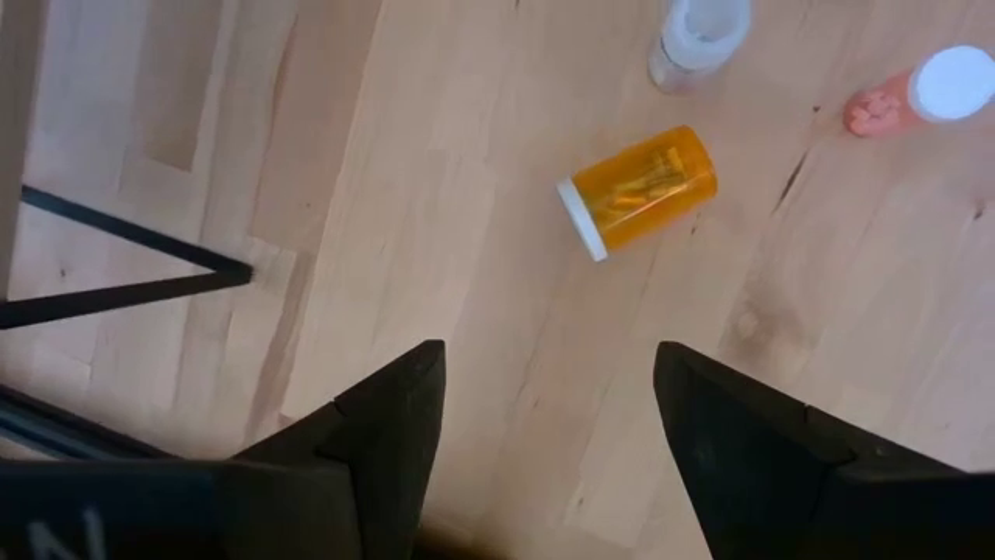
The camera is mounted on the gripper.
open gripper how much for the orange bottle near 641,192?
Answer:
about 41 mm
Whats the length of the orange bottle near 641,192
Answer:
about 69 mm
